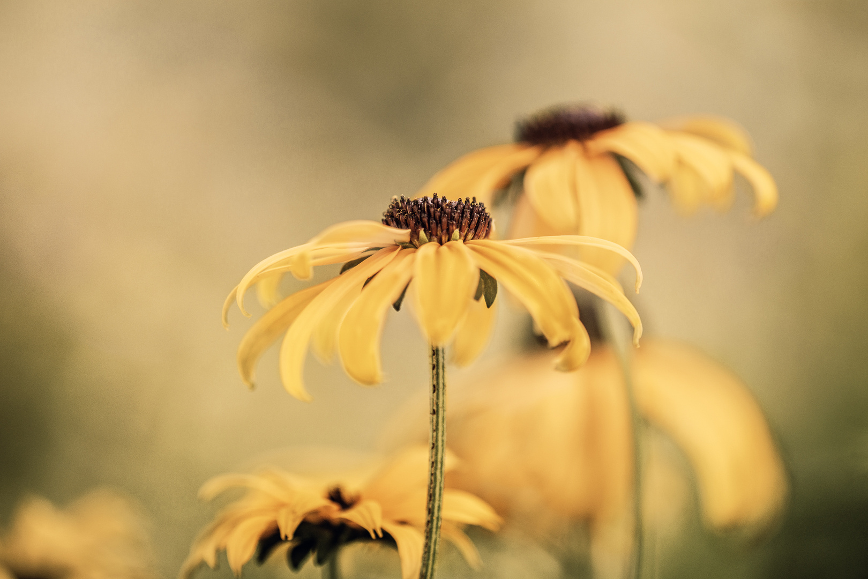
I'd like the distance from the camera to the spot at column 546, row 308. (Unit: centimetres) 11.2
Estimate the camera's range to the curled petal at pixel column 320, row 313. (Unit: centimetres) 12.1
Which is farther away in this picture, the spot at column 579, row 222 or the spot at column 369, row 364? spot at column 579, row 222
What distance is the spot at column 446, row 323 from the camera at (centimetres)? 10.7
